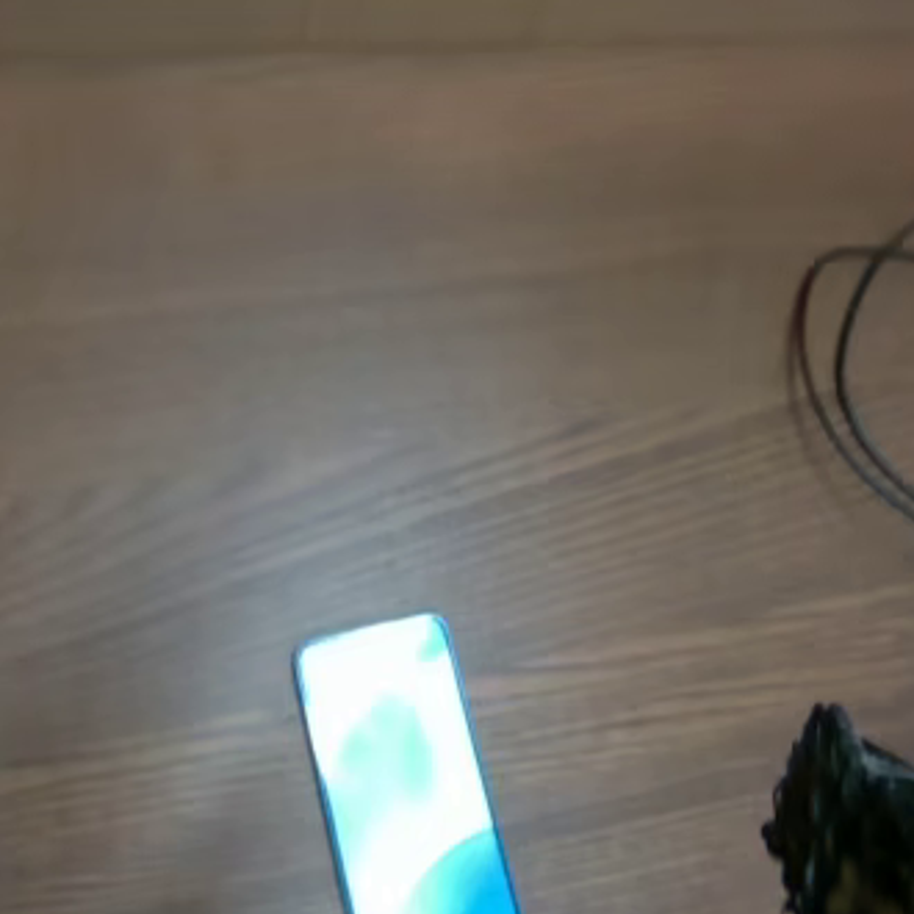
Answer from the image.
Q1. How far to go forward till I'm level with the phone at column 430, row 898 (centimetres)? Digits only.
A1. 20.1

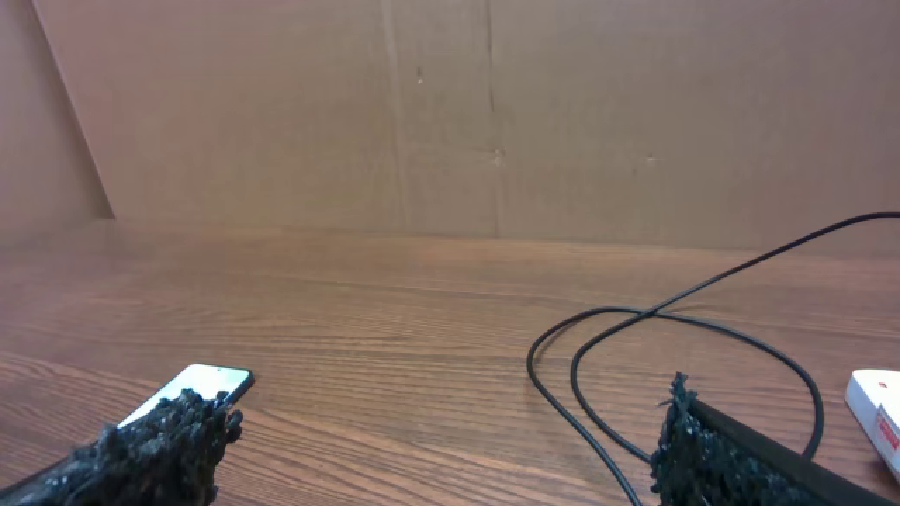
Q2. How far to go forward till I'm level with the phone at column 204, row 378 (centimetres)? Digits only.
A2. 25.1

